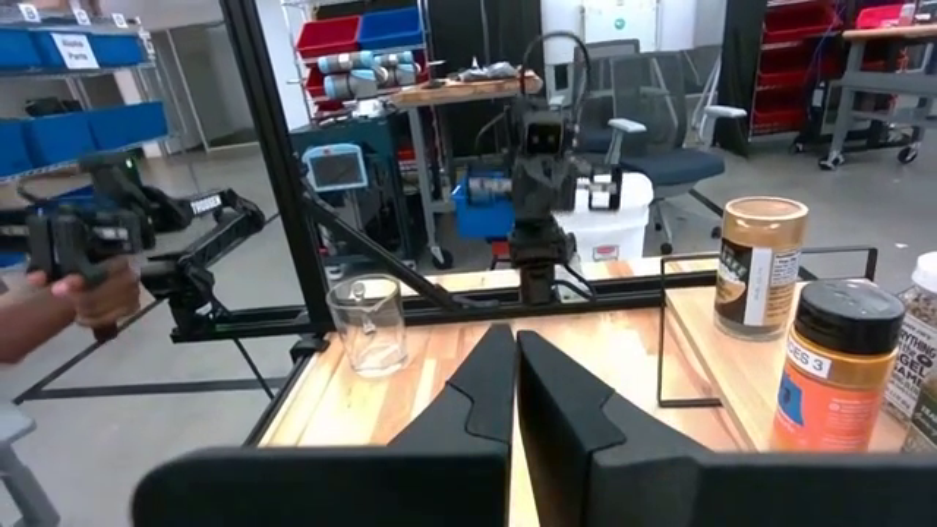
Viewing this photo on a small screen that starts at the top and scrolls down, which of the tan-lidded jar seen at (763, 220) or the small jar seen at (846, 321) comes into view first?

The tan-lidded jar

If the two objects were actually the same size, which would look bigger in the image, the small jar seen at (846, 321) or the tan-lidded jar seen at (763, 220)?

The small jar

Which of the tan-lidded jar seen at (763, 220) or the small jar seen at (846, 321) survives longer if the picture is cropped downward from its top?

The small jar

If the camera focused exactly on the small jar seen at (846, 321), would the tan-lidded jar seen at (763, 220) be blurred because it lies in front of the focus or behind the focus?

Behind the focus

